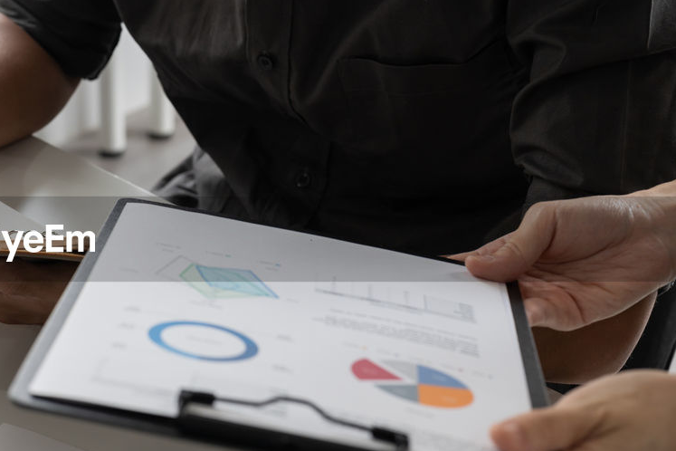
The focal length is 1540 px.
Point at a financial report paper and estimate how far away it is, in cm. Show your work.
Pixel: (298, 338)
Edges: (80, 291), (525, 388)
Size in pixels = √((525 − 80)² + (388 − 291)²) = 455 px
Real size ≈ 19.9 cm
Distance = focal length × real size ÷ size in pixels = 1540 × 19.9 ÷ 455 = 67.4 cm
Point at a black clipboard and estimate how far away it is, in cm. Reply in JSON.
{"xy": [285, 439], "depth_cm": 60.1}
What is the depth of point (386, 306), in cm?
70.0
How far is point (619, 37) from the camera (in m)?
0.80
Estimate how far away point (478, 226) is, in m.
0.95
